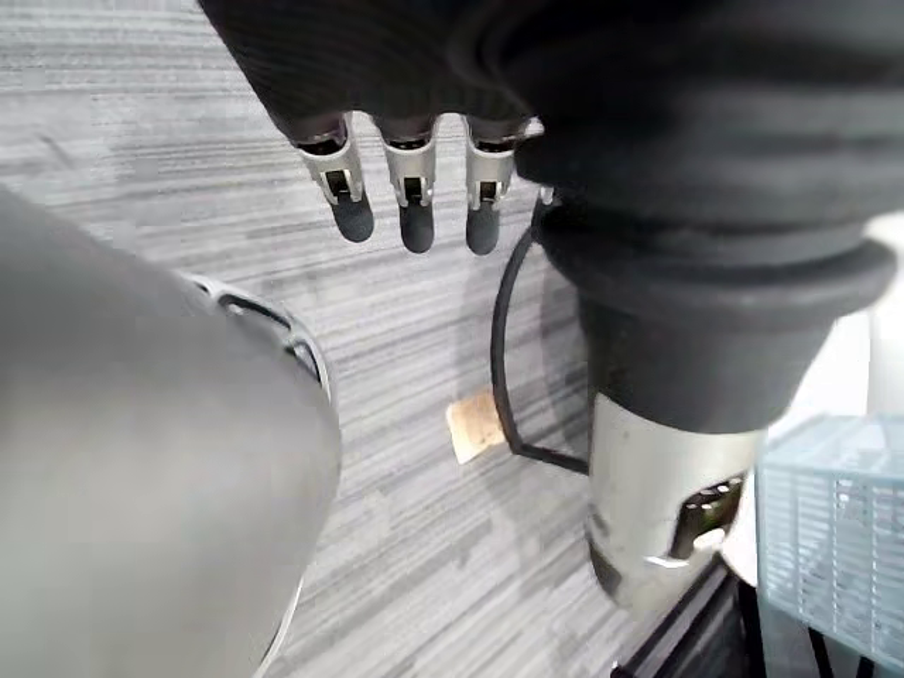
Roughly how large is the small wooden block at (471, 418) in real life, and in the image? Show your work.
True size ≈ 10.0 cm
Edge pixels: (466, 399), (481, 451)
Apparent size = sqrt((481 - 466)^2 + (451 - 399)^2) = 54 px
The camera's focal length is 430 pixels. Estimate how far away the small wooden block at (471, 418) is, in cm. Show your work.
Distance = focal length * true size / apparent size = 430 * 10.0 / 54 = 79.6 cm
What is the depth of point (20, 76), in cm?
42.4
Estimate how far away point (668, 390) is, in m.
0.076
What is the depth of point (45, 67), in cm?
43.5
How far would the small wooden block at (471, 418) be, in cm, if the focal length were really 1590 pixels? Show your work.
Distance = focal length * true size / apparent size = 1590 * 10.0 / 54 = 294.4 cm
